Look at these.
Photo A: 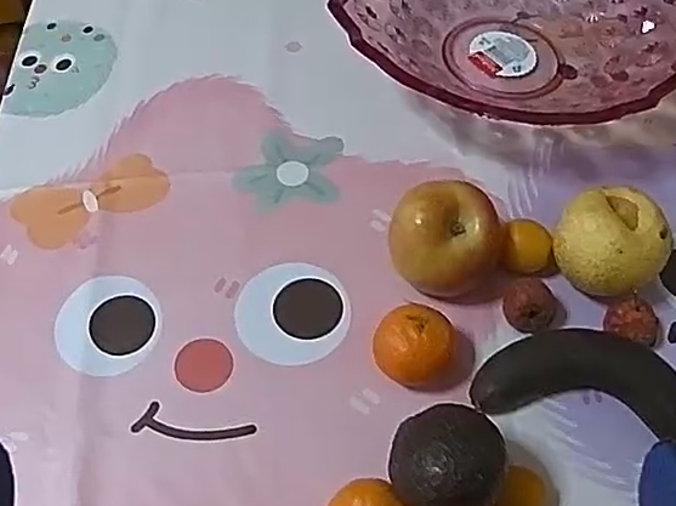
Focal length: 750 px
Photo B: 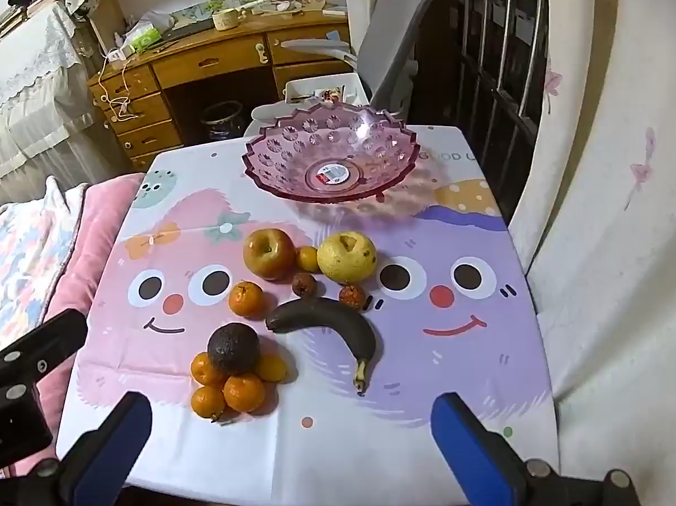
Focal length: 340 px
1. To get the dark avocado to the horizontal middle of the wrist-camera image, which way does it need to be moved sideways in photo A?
left
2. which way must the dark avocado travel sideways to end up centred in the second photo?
right
